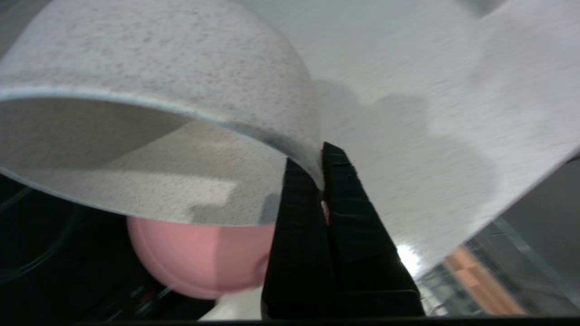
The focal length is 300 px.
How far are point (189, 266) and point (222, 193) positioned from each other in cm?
16.4

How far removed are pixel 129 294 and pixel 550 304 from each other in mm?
842

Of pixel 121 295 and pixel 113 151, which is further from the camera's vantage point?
pixel 121 295

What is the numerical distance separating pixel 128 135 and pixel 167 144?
0.022m

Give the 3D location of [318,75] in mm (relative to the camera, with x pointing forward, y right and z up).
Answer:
(380, 38, 117)

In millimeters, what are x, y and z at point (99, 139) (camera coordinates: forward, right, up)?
(153, -99, 14)

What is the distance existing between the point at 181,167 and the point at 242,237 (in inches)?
5.88

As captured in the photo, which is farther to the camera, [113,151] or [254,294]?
[254,294]

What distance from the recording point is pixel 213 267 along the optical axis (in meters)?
0.305

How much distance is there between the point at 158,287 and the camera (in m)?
0.312

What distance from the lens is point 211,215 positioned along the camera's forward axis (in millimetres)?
186

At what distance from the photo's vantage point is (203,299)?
0.990ft

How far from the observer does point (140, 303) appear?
31.0 centimetres

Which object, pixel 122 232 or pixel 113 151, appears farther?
pixel 122 232

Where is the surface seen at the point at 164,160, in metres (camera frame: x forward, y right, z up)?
(0.179, -0.075, 0.004)

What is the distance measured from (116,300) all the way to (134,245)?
6.0 cm

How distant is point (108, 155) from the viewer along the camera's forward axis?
0.524 ft

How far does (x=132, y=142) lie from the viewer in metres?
0.168

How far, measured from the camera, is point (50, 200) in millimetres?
349

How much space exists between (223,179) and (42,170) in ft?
0.291

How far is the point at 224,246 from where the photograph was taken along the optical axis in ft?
1.017
